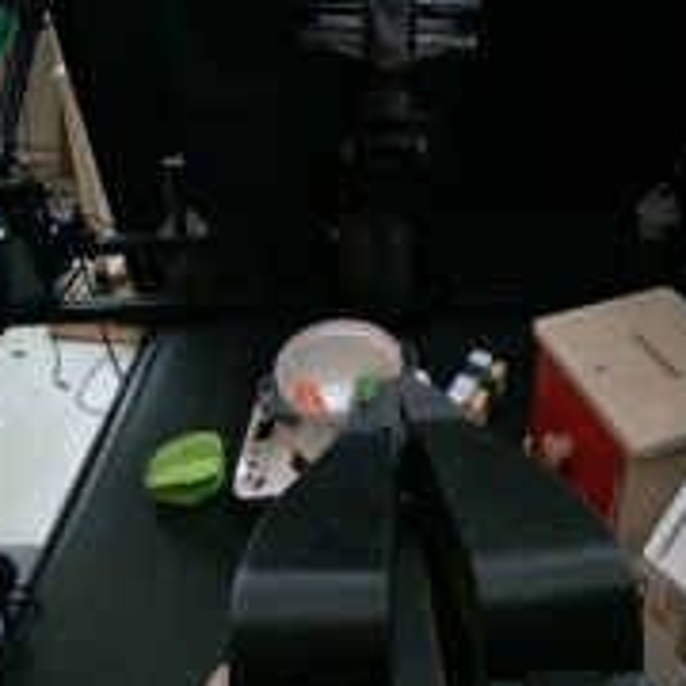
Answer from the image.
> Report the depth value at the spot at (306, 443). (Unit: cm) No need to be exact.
52 centimeters.
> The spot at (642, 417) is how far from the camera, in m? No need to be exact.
0.40 meters.
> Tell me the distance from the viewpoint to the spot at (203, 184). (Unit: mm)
819 millimeters.
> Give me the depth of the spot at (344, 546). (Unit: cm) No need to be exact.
8 centimeters.
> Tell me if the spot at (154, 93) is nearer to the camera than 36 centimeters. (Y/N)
N.
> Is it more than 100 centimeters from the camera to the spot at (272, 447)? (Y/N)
N.
